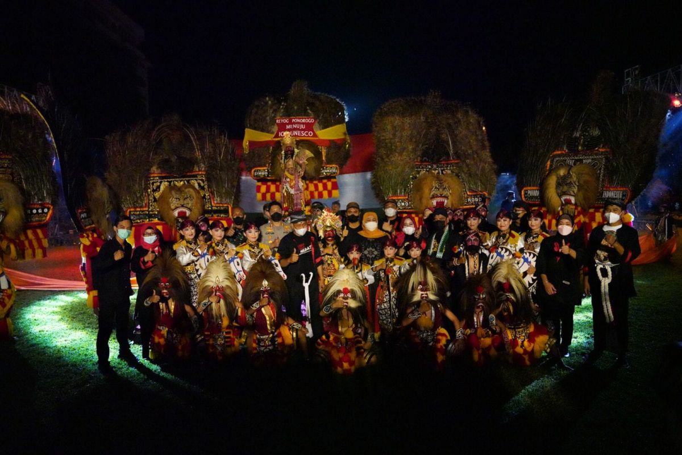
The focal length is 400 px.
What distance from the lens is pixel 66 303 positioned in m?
8.23

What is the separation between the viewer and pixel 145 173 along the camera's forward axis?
8508mm

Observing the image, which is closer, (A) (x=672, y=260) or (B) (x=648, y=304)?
(B) (x=648, y=304)

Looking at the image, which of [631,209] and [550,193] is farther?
[631,209]

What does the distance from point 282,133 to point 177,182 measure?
248cm

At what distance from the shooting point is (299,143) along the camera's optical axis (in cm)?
948

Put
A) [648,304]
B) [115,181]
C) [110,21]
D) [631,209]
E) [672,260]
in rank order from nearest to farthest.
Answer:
[648,304] → [115,181] → [672,260] → [631,209] → [110,21]

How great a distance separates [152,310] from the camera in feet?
16.1

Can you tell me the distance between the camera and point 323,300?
14.8 ft

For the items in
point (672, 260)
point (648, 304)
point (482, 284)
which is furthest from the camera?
point (672, 260)

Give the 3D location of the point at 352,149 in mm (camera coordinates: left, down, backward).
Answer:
(-318, -2224, -11438)

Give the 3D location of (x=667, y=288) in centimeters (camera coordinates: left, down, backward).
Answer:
(-667, 125, -815)

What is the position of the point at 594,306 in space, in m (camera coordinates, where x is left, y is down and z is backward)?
(-2.99, 0.93, -4.72)

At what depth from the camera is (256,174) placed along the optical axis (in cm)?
963

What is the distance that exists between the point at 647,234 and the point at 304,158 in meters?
10.8

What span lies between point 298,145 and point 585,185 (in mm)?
6109

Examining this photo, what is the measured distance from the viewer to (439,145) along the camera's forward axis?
9039mm

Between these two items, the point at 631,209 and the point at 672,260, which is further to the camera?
the point at 631,209

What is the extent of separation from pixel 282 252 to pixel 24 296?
24.2 ft

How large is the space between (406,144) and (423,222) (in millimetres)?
2145

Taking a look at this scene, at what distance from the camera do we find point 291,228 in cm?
664

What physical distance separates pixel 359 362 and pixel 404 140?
18.6 ft

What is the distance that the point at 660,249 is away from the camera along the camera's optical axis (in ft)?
35.3
